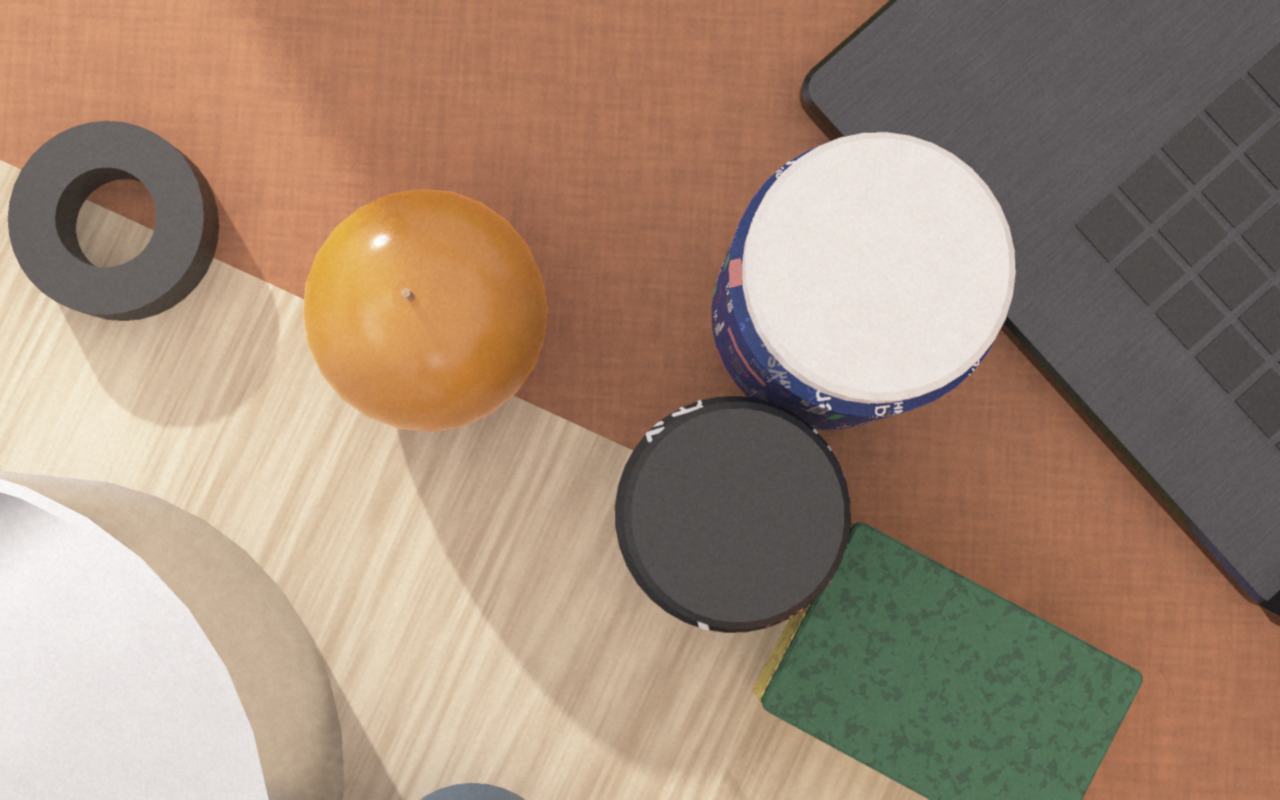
Operator: How far off is the point at (1028, 794) from whoever took this picture?
Robot: 18.5 in
Operator: How far off is the sponge at pixel (944, 681) from whoever took this picture?
Robot: 18.5 in
Operator: Which sits in front relative to the camera, the point at (729, 233) or the jar at pixel (732, 514)?
Robot: the jar at pixel (732, 514)
